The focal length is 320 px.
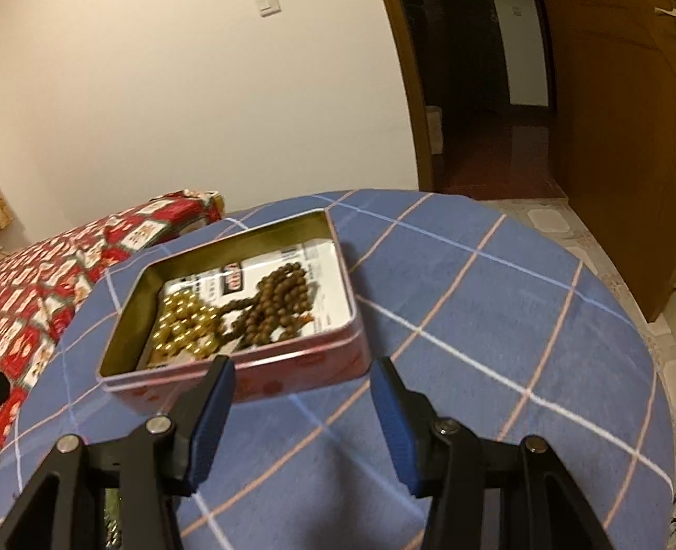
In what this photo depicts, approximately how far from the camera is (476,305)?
0.713 ft

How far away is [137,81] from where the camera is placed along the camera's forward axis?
111.0 centimetres

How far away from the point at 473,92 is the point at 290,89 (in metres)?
2.024

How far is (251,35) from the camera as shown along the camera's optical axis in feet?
3.276

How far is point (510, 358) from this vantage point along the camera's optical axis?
0.179 m

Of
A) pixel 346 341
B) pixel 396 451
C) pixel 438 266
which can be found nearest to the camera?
pixel 396 451

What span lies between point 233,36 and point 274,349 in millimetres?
1368

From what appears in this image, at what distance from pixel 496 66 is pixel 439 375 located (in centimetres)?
304.0

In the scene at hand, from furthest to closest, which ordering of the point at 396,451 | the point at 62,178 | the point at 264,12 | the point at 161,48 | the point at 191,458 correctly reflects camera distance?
1. the point at 62,178
2. the point at 161,48
3. the point at 264,12
4. the point at 396,451
5. the point at 191,458

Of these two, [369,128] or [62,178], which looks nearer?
[369,128]

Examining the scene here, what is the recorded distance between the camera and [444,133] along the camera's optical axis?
219.8 centimetres

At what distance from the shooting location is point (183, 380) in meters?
0.179

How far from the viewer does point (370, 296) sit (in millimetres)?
253

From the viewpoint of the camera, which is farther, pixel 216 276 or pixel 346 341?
pixel 216 276

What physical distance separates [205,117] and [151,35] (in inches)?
20.48

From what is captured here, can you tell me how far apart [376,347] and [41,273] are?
73.5 centimetres

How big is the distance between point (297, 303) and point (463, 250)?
5.81 inches

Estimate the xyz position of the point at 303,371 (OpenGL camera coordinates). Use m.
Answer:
(-0.020, -0.058, -0.186)

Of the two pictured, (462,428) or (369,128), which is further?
(369,128)

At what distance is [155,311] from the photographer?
11.23 inches

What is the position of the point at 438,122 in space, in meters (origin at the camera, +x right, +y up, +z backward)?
(0.650, 0.942, -1.777)

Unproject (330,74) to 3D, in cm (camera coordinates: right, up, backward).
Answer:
(-0.7, 80.1, -110.5)

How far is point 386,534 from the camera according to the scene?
0.120 m
